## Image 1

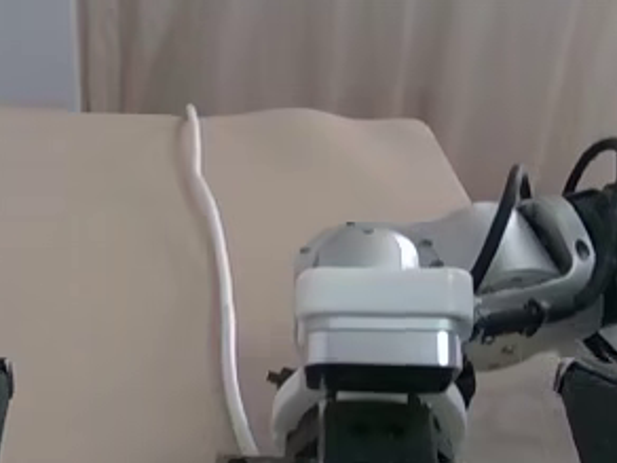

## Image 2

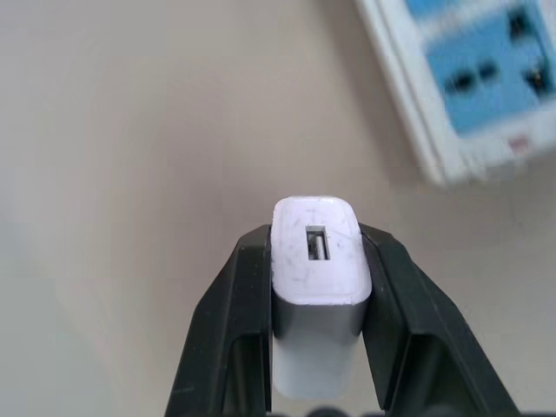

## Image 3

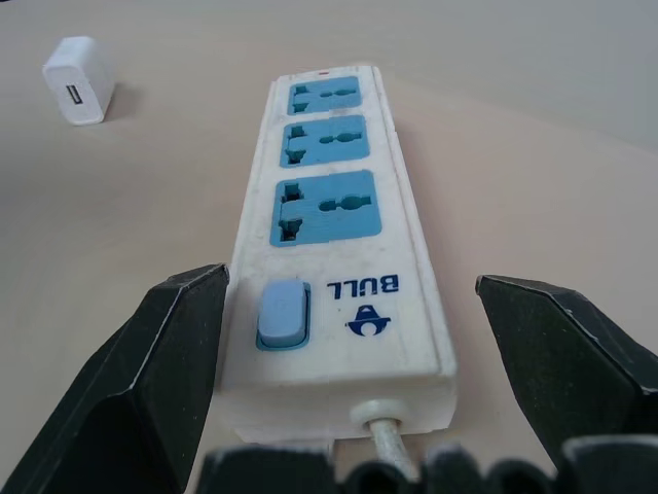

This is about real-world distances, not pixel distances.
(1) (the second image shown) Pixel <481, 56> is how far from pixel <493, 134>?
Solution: 2.5 centimeters.
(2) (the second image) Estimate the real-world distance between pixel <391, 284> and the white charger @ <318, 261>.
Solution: 1.6 centimeters.
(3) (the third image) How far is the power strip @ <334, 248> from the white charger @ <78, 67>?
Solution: 20.3 centimeters.
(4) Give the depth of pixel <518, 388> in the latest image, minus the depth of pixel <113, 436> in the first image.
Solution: -25.2 centimeters.
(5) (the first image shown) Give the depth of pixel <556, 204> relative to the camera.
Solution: 33.7 centimeters.
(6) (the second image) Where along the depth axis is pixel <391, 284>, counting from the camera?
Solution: 6.6 centimeters.
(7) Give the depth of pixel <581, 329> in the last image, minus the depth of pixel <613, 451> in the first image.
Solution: -2.7 centimeters.
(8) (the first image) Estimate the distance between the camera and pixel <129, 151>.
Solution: 63.1 centimeters.
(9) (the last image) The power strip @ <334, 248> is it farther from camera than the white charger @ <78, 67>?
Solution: Nope.
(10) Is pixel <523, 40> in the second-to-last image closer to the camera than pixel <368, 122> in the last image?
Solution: Yep.
